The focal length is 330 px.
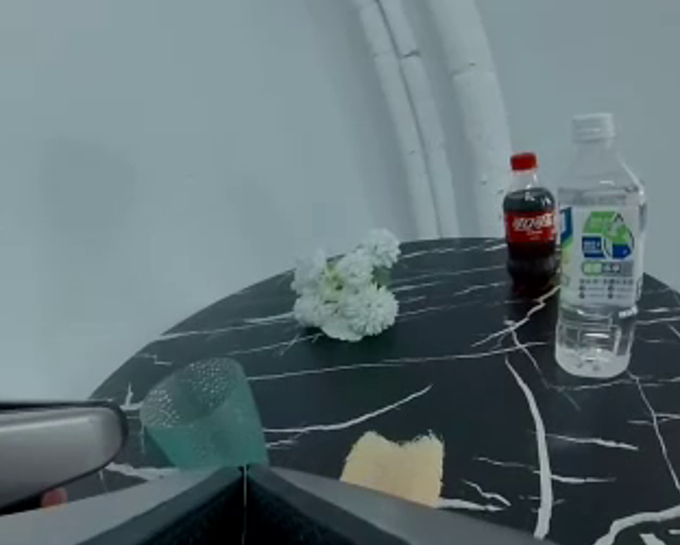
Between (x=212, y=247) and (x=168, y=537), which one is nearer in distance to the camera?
(x=168, y=537)

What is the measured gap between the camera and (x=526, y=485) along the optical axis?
18.6cm

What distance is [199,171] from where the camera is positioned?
2.512ft

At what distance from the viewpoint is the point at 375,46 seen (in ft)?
2.260

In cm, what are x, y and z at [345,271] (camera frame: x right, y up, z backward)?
(0.7, 0.1, -38.9)

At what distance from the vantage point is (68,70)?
540 mm

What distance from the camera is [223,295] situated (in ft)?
2.759

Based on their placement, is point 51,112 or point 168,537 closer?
point 168,537

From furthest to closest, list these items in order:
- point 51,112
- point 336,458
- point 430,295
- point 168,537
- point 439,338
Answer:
point 51,112 > point 430,295 > point 439,338 > point 336,458 > point 168,537

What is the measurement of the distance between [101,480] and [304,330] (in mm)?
314

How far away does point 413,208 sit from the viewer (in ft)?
2.702

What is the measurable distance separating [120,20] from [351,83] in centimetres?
68.1

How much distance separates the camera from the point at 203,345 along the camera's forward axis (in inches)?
18.83

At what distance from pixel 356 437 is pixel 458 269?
348 millimetres

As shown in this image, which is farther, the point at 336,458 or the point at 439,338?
the point at 439,338

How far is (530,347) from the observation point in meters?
0.315

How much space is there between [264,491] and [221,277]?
807 millimetres

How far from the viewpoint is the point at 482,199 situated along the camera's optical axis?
0.657m

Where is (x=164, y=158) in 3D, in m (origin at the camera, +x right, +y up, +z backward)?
(-0.411, 0.292, -0.709)

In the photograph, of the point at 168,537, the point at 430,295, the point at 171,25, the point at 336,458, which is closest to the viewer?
the point at 168,537

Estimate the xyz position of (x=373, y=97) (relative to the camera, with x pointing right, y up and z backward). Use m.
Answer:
(0.128, 0.567, -1.048)

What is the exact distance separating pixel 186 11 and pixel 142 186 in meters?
0.491

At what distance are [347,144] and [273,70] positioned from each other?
0.309 meters
